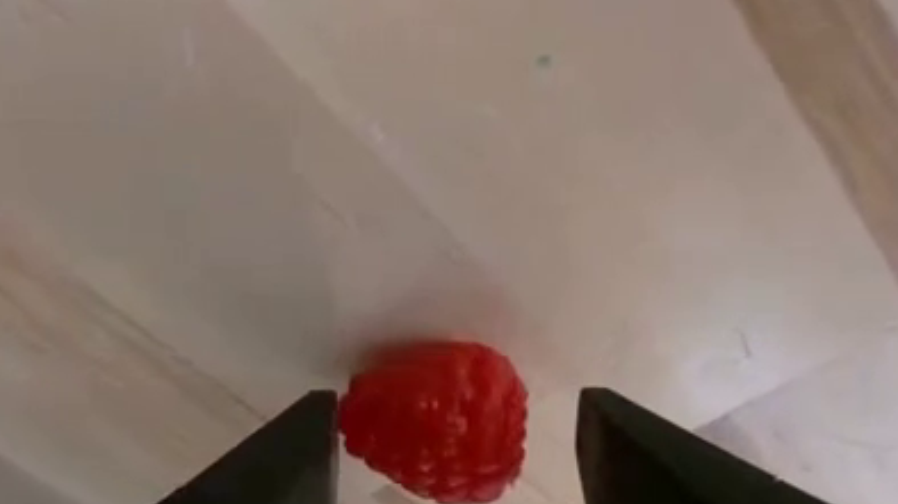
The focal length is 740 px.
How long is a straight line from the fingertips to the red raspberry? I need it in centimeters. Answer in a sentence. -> The red raspberry lies roughly 0.6 cm from the fingertips.
